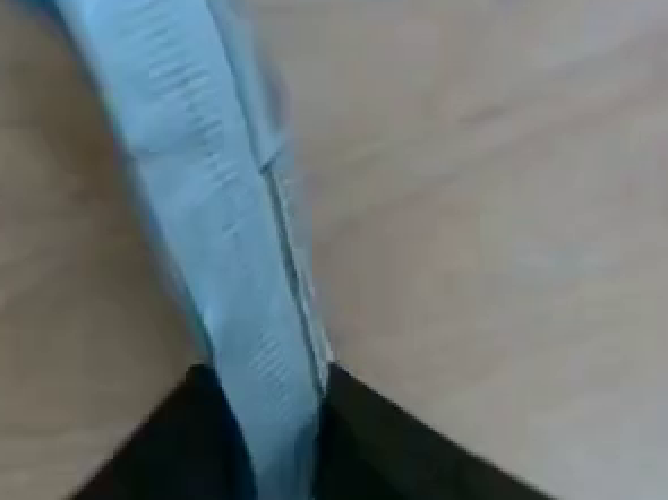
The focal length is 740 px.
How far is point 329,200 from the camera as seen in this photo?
0.409ft

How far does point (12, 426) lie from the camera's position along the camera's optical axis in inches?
4.49

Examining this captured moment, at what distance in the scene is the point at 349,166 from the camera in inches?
4.90

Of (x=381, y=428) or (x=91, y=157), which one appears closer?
(x=381, y=428)

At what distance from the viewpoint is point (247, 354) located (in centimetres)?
9.1

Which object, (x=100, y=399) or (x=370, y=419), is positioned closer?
(x=370, y=419)

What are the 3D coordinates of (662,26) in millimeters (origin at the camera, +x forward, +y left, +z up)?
(138, -55, 38)

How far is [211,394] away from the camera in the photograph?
0.302ft

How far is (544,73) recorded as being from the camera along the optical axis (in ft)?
0.43

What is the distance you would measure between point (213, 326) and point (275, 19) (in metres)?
0.05

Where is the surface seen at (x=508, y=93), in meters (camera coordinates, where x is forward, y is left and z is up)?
(0.131, -0.028, 0.026)

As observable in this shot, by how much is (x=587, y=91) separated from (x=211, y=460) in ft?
0.31

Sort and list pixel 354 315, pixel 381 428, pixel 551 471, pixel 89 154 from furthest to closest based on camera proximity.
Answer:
pixel 551 471 > pixel 354 315 > pixel 89 154 > pixel 381 428

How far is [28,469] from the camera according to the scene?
0.12 m

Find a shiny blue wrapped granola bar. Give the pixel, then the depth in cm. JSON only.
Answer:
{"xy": [143, 96], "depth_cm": 8.4}

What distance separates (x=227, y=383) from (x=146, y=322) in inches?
1.37

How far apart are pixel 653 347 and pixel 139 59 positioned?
0.12 meters

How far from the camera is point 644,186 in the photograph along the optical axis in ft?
0.47
